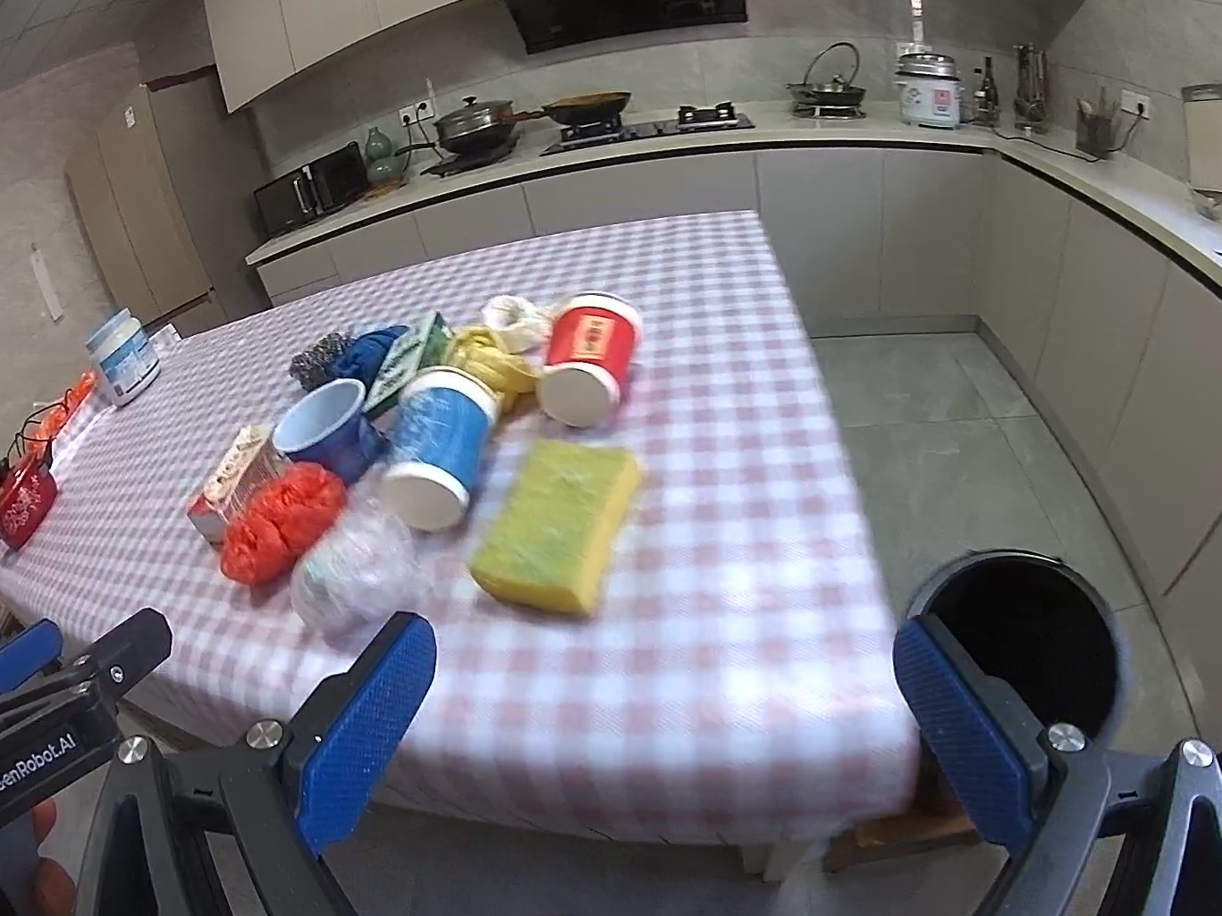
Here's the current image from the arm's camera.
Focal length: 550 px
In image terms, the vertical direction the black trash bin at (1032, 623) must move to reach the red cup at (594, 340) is up.
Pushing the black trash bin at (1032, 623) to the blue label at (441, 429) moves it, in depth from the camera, closer
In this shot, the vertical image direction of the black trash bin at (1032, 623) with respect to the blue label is down.
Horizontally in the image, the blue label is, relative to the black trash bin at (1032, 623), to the left.
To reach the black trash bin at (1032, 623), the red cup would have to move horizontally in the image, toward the right.
